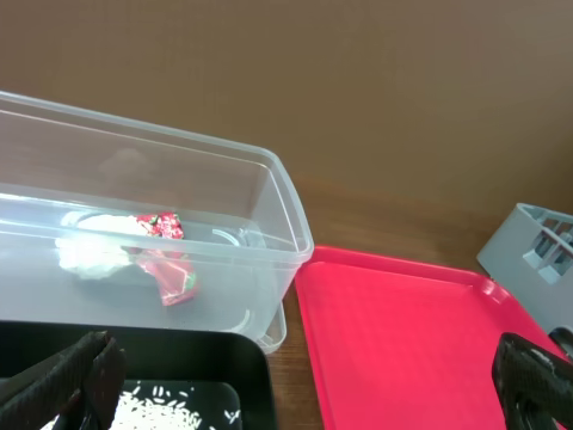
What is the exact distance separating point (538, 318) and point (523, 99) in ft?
1.222

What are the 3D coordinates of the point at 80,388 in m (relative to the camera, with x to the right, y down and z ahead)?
(-0.042, 0.036, 0.082)

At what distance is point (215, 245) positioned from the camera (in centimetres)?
24.2

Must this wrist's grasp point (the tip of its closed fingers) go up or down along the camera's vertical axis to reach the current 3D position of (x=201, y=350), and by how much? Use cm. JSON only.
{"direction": "down", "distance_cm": 5.8}

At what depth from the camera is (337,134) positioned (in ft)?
2.003

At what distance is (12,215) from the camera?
1.180ft

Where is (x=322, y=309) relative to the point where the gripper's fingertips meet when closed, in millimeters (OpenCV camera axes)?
(31, 58, 281)

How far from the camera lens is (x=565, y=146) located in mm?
685

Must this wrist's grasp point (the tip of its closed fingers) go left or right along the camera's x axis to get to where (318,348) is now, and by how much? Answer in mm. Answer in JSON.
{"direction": "right", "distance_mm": 23}

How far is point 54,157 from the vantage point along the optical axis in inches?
14.59

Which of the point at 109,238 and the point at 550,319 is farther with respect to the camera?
the point at 550,319

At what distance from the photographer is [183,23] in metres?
0.501

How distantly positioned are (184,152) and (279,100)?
230 millimetres

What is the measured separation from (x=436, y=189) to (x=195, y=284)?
557 millimetres

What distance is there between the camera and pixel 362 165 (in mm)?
647

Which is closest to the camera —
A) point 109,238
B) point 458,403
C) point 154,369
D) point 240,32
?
point 109,238

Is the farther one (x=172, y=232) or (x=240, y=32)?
(x=240, y=32)

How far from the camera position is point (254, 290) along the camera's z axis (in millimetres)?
276

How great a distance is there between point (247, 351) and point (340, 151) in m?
0.427

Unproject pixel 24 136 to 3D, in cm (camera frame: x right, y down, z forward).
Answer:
(-23.2, -6.9, 35.5)

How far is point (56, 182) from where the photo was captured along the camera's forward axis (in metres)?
0.385

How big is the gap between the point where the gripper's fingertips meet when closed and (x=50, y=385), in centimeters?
5.3

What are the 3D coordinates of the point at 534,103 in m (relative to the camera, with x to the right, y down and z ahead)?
(0.421, -0.190, 0.630)

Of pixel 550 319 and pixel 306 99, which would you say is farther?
pixel 306 99

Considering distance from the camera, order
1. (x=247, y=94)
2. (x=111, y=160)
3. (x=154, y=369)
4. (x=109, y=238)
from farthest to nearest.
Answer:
(x=247, y=94) → (x=111, y=160) → (x=154, y=369) → (x=109, y=238)

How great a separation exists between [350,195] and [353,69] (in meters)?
0.194

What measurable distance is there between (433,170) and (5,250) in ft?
2.040
